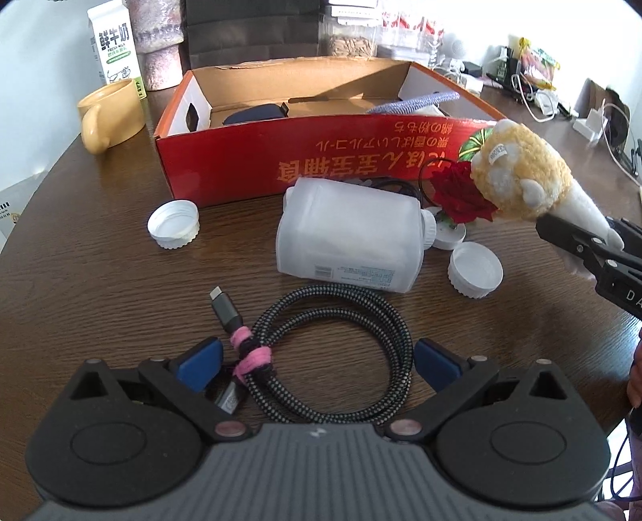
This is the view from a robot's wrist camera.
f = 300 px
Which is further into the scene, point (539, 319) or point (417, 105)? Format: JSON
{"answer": "point (417, 105)"}
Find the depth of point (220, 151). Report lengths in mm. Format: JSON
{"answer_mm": 194}
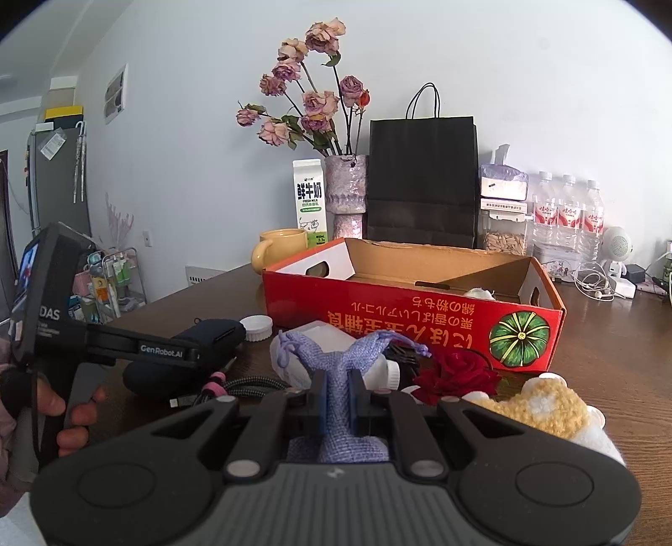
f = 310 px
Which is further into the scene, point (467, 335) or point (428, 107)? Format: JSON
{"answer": "point (428, 107)"}
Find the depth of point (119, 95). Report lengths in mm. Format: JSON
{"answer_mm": 1284}
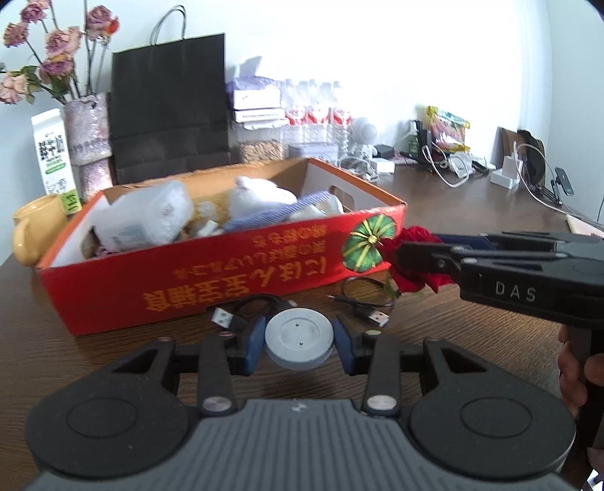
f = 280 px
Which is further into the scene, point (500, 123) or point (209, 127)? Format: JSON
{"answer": "point (500, 123)"}
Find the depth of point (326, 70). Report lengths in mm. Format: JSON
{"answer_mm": 623}
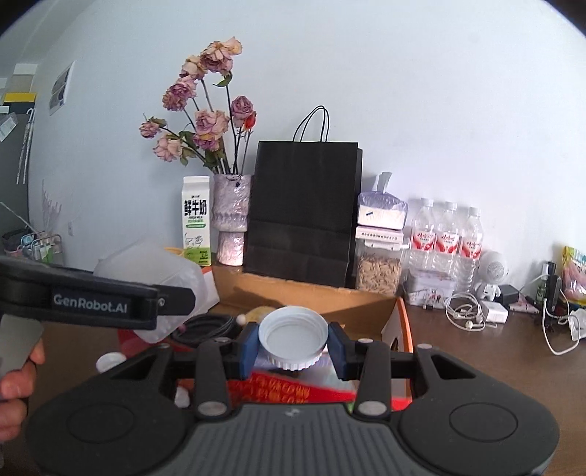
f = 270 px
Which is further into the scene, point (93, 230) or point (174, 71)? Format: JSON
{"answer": "point (93, 230)"}
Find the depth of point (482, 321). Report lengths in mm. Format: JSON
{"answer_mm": 457}
